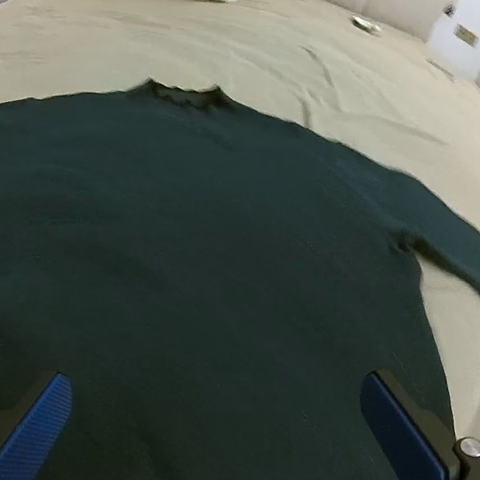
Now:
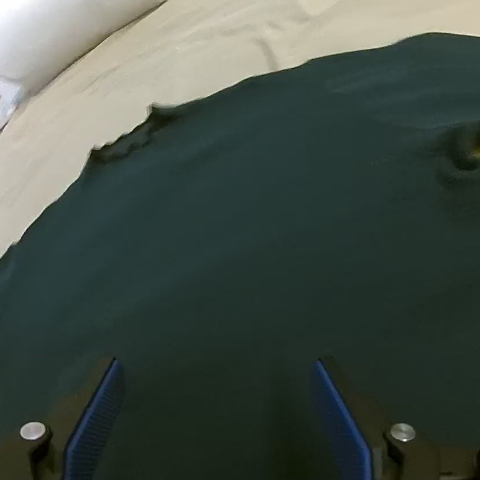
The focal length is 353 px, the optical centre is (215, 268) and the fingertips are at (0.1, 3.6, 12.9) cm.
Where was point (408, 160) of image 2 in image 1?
[370, 229]
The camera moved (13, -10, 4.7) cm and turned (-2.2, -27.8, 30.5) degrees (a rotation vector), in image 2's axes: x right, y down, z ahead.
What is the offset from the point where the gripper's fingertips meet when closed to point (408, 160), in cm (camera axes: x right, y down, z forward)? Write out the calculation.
In image 1: (370, 229)
Lens distortion: large, but it mostly cancels out here
Without the rotation = (370, 229) rotated by (2.2, 27.8, -30.5) degrees = (574, 33)
Disparity in x = 574 - 408 = 166 px
Pixels from centre = 574 - 215 = 359 px
Depth = (focal length * move right - pixels from centre * move ahead) / disparity = (353 * 13 - 359 * 4.7) / 166 = (4589 - 1687.3) / 166 = 2901.7 / 166 = 17.5 cm
Right of the camera ~ 11.2 cm
Down from the camera ~ -6.3 cm
From the fingertips = (right, down, depth) - fingertips = (11.2, -6.3, 17.5) - (0.1, 3.6, 12.9) = (11.1, -9.9, 4.6) cm
Would closing now pinch that exact spot? no
